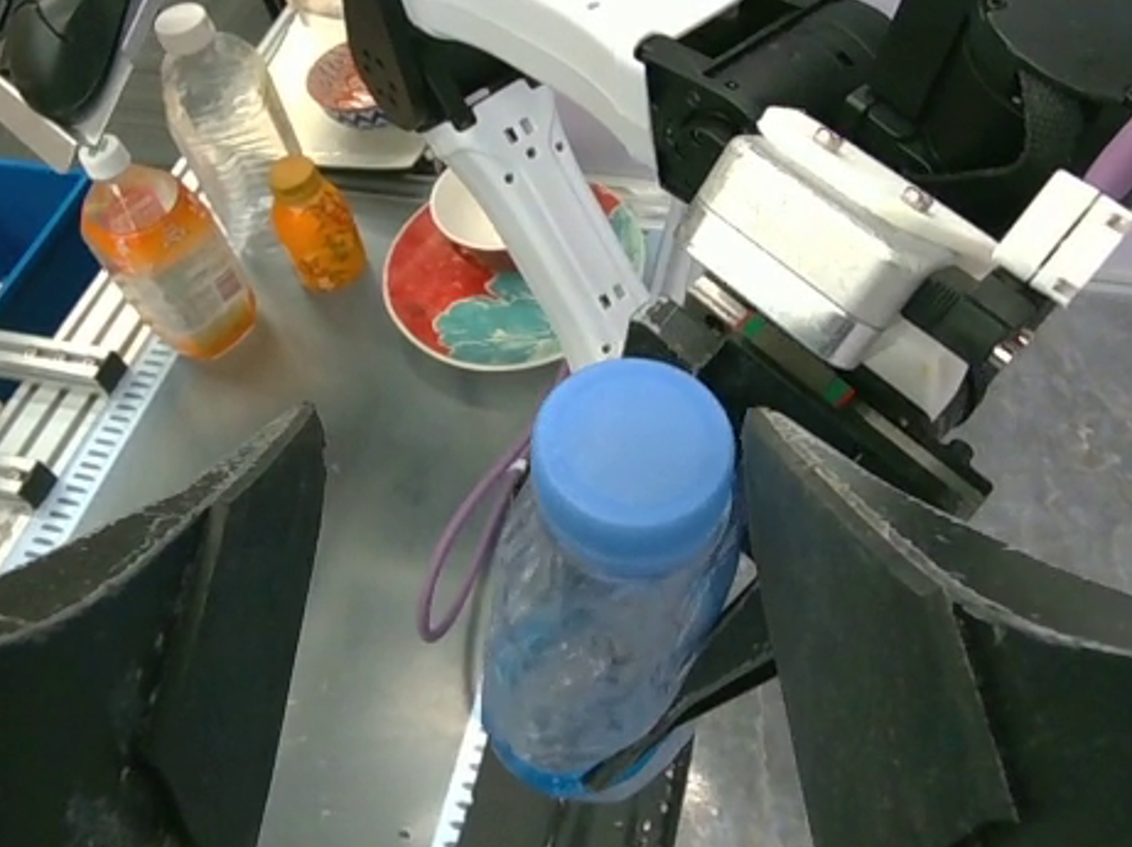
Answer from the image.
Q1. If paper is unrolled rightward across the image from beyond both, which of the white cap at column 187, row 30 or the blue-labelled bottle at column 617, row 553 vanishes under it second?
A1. the blue-labelled bottle

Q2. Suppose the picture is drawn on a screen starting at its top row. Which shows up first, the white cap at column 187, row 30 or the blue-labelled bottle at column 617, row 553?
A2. the white cap

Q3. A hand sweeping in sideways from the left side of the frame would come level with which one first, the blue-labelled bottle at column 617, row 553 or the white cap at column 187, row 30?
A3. the white cap

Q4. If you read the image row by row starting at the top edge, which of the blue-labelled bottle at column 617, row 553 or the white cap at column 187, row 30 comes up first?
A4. the white cap

